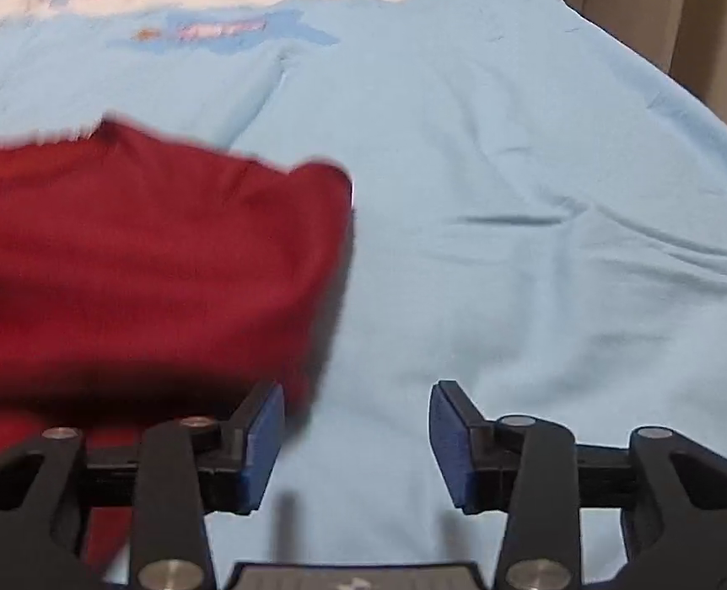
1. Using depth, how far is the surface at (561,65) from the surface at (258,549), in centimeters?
57.6
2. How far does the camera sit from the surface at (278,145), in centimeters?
39.8
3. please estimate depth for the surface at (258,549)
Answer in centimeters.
16.2
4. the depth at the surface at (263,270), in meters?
0.244
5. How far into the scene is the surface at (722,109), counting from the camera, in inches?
77.7
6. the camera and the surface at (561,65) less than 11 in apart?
No
